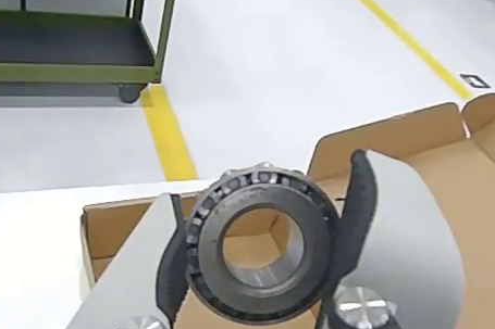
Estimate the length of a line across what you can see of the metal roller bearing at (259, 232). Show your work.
Actual size ≈ 3.9 cm
Edges: (248, 321), (269, 164)
Size in the image = √((269 - 248)² + (321 - 164)²) = 158 px
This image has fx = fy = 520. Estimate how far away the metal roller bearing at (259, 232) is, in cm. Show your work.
Depth = focal length · actual size / size in the image = 520 · 3.9 / 158 = 12.8 cm
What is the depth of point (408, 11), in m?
2.70
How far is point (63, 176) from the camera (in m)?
1.37
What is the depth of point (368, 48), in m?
2.28
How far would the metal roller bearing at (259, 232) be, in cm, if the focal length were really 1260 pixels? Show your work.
Depth = focal length · actual size / size in the image = 1260 · 3.9 / 158 = 31.1 cm
